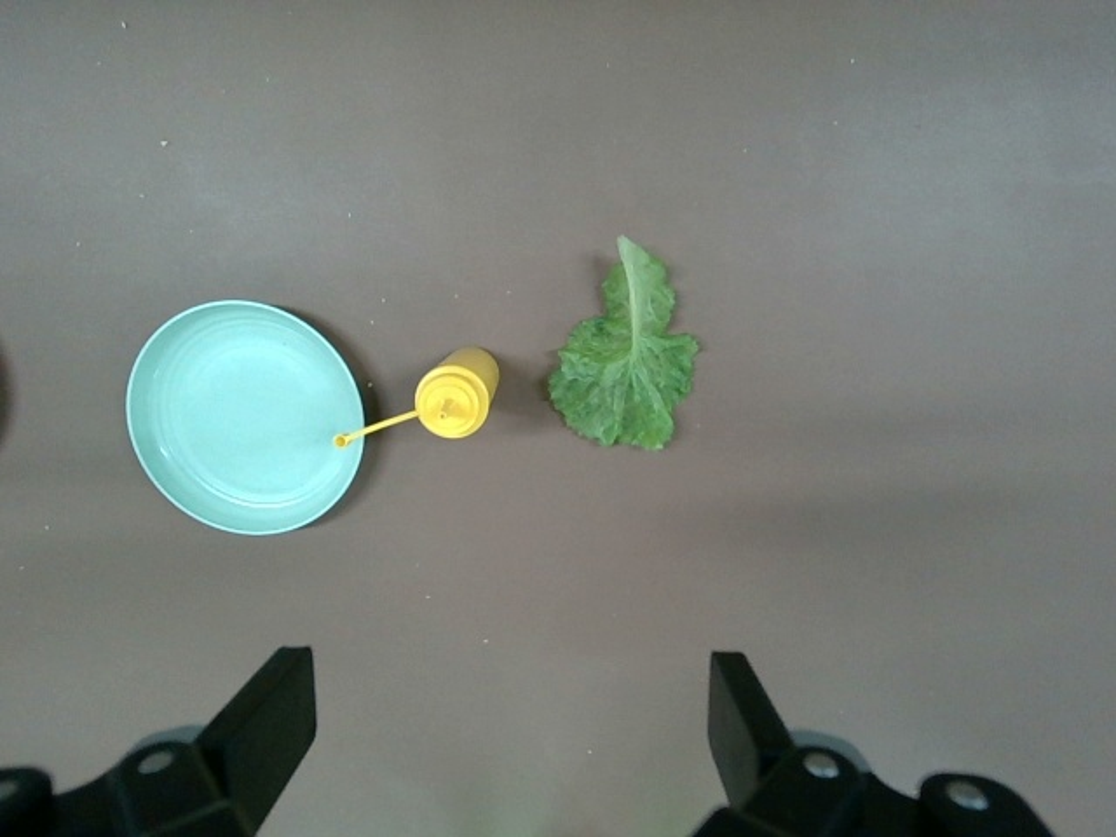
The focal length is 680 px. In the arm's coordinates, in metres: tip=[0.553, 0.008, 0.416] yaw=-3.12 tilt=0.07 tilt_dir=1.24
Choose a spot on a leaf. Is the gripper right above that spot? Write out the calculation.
Leaf: at (621, 379)
Going straight down, the gripper lands at: (555, 406)
Gap right in the picture ≈ 0.055 m
Gap up in the picture ≈ 0.024 m
Picture right, in the arm's axes = (cos(yaw), sin(yaw)) = (cos(-3.12), sin(-3.12)) = (-1.000, -0.022)
Picture up, in the arm's axes = (-sin(yaw), cos(yaw)) = (0.022, -1.000)
Move = gap right × picture right + gap up × picture up = 0.055 × (-1.000, -0.022) + 0.024 × (0.022, -1.000) = (-0.054, -0.025) m
Goal = tip + move = (0.553, 0.008) + (-0.054, -0.025) = (0.499, -0.017) m
Length of the move = √((-0.054)² + (-0.025)²) = 0.060 m
Lined up (within 0.02 m)? 0.060 ≥ 0.02, so no
